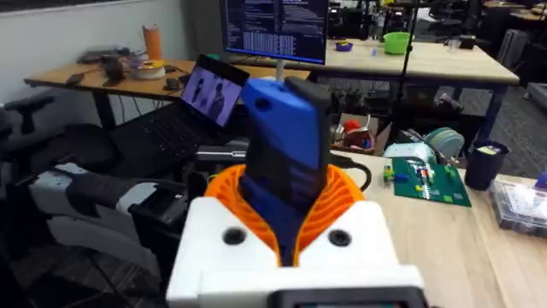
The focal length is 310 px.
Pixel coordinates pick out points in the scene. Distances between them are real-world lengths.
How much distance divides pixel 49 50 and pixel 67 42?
144 millimetres

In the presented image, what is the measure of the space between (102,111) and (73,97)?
0.199 meters

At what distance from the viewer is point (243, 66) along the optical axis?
1.983 meters

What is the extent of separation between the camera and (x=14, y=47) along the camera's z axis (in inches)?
69.44

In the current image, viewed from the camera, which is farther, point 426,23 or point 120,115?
point 426,23

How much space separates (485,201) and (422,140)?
35.8cm

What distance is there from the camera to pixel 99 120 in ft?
7.906

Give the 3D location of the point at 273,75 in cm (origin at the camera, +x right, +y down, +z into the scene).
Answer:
(-2.4, -42.5, 180.0)

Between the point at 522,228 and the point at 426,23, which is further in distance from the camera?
the point at 426,23

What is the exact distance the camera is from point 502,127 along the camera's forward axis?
2940 millimetres

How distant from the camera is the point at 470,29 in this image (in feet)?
17.292

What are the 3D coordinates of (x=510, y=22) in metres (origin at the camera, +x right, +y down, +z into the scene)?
(3.564, -1.940, 4.770)

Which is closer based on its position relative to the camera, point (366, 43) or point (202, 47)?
point (366, 43)

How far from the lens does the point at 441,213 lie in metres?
0.679

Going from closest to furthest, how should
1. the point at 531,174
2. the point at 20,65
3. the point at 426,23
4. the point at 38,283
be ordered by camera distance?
the point at 38,283, the point at 20,65, the point at 531,174, the point at 426,23

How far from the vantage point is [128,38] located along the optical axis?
251.8 centimetres

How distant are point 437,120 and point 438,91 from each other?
673 millimetres

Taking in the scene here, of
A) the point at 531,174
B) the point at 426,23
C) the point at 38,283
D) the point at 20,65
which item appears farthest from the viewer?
the point at 426,23

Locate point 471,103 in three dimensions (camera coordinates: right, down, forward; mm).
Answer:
(2062, -486, 3319)

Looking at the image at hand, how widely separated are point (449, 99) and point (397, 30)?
718 millimetres

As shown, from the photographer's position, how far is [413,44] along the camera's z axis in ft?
8.530

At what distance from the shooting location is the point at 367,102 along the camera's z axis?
276.4cm

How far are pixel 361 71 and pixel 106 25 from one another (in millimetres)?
1880
